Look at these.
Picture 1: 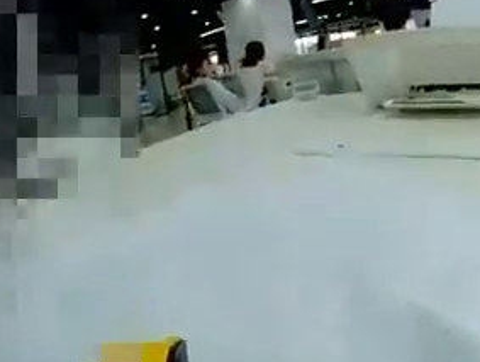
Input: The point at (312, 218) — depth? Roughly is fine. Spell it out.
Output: two hundred fifty-three millimetres
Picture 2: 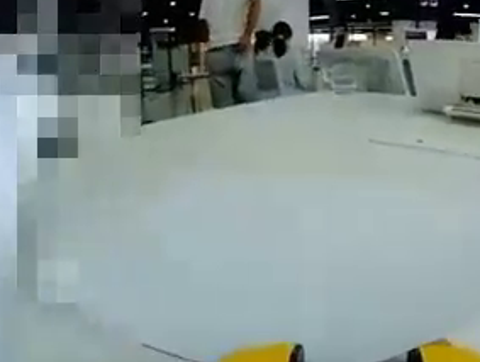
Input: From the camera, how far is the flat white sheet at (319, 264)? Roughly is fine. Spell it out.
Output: one hundred seventy-eight millimetres
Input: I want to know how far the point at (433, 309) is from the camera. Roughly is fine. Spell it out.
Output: one hundred twenty-seven millimetres
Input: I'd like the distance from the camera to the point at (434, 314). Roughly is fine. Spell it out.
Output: one hundred twenty-four millimetres
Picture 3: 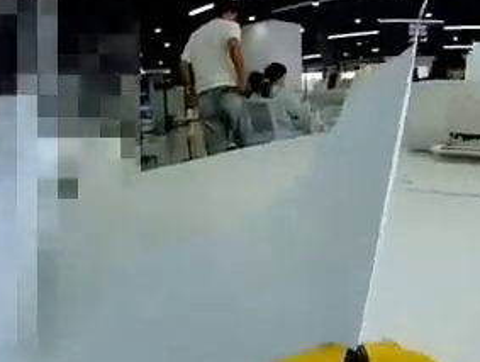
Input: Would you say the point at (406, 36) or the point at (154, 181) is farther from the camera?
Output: the point at (406, 36)
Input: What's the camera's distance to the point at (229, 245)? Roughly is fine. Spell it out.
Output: three hundred three millimetres
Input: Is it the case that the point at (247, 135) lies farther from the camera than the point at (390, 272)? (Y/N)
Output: Y
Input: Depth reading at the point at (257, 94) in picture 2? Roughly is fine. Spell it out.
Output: two thousand seven hundred sixty-one millimetres
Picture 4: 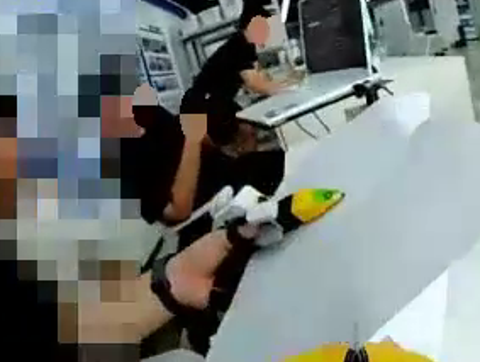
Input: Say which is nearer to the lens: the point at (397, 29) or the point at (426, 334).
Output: the point at (426, 334)
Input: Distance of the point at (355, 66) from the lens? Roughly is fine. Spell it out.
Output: seven hundred fourteen millimetres
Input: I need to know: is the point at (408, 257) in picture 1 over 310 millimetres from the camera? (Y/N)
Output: N
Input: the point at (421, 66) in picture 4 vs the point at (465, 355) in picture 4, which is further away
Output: the point at (421, 66) in picture 4
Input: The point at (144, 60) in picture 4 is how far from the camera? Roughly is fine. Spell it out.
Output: three thousand four hundred seventy-two millimetres
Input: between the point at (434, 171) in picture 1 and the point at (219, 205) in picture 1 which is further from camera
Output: the point at (219, 205) in picture 1
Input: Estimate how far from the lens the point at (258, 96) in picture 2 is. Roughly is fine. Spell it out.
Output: two thousand seven hundred sixty-nine millimetres
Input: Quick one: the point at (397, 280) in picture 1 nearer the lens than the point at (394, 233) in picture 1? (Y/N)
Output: Y
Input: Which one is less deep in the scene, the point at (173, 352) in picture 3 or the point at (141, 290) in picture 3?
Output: the point at (173, 352) in picture 3
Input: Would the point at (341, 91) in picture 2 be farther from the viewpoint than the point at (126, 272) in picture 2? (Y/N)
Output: Y
